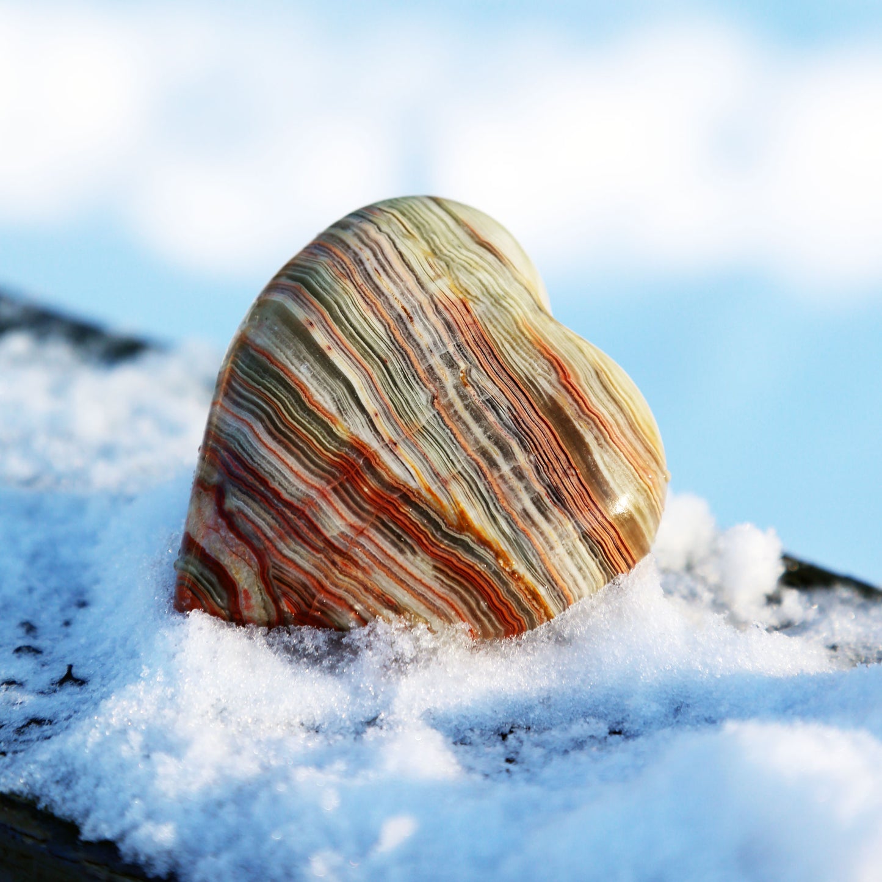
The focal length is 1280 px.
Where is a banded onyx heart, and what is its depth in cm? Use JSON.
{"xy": [415, 440], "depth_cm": 13.0}
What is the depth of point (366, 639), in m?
0.131
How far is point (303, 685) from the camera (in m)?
0.128
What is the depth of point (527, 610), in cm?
13.3
